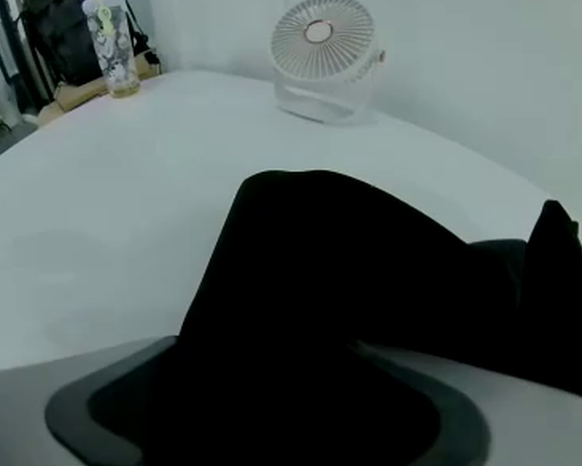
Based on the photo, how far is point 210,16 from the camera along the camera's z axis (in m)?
0.436

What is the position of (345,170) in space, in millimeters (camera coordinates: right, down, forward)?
(65, -73, 276)

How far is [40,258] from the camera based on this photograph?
160 millimetres

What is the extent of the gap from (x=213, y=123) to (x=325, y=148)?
17.2 cm

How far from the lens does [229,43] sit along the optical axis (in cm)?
47.8

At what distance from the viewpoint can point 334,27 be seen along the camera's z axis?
0.846 feet

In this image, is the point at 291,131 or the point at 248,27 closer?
the point at 291,131

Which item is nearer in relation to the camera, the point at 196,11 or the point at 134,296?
the point at 134,296

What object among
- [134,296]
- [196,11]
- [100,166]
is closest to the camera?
[134,296]

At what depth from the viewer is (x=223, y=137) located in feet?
0.997

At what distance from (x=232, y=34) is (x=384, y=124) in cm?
41.9

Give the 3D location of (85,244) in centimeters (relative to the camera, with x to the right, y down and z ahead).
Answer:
(-19.2, 1.2, 17.8)

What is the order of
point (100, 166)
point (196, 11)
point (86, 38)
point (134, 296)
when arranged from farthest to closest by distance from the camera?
point (196, 11), point (86, 38), point (100, 166), point (134, 296)

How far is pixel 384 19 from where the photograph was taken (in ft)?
1.112

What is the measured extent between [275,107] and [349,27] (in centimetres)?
17.0

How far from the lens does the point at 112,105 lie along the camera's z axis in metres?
0.372

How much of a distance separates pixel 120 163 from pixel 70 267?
0.517 feet

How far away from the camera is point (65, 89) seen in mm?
413

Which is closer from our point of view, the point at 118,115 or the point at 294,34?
the point at 294,34

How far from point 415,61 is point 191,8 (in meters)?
0.535

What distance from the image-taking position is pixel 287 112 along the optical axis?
0.366m

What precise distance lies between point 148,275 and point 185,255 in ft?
0.112

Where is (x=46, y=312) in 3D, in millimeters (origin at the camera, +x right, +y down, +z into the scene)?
(-196, 68, 133)
